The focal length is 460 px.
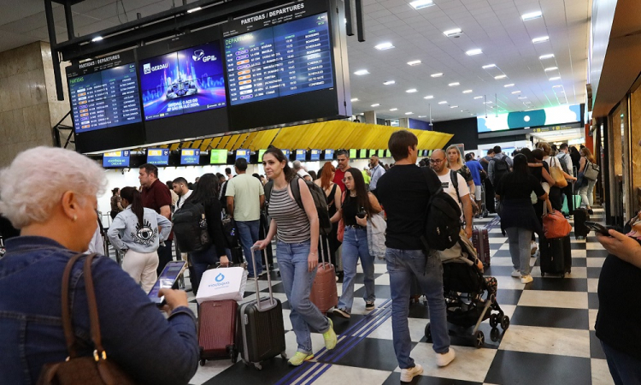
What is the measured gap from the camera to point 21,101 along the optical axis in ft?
30.7

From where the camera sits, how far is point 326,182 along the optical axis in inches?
246

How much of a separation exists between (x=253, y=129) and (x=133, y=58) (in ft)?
5.69

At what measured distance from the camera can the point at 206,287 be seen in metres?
3.98

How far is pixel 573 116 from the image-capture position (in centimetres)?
2394

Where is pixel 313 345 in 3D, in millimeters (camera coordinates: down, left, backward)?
(1330, 63, -4055)

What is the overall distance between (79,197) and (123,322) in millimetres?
357

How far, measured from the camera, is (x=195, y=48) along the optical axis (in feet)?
15.9

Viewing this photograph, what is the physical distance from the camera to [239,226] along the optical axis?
6.79 meters

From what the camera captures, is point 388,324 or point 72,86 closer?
point 388,324

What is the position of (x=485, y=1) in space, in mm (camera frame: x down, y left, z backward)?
(-3870, -3334, -9422)

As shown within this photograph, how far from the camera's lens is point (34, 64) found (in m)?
9.16

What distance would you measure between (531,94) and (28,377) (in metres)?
26.7

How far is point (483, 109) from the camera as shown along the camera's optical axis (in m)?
29.7

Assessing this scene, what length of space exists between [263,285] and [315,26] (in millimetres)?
3625

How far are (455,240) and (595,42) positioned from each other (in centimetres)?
529

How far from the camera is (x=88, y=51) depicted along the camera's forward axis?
539cm

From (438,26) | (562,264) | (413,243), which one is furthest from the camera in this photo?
(438,26)

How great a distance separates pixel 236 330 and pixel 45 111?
7.50 meters

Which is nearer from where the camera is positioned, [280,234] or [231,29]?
[280,234]

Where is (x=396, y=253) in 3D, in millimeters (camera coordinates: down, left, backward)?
(422, -523, -3213)

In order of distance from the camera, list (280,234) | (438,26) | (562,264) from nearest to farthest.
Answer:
(280,234) < (562,264) < (438,26)

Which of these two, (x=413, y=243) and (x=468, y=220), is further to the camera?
(x=468, y=220)
